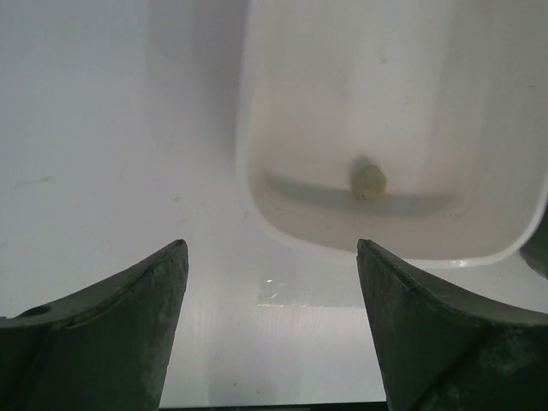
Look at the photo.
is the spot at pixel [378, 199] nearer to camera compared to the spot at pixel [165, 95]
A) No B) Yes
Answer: A)
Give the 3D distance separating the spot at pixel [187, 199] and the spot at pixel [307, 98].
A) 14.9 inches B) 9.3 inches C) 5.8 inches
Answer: C)
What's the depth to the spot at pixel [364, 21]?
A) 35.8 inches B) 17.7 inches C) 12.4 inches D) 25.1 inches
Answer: C)
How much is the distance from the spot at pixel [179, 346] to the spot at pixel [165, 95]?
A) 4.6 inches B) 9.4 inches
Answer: B)
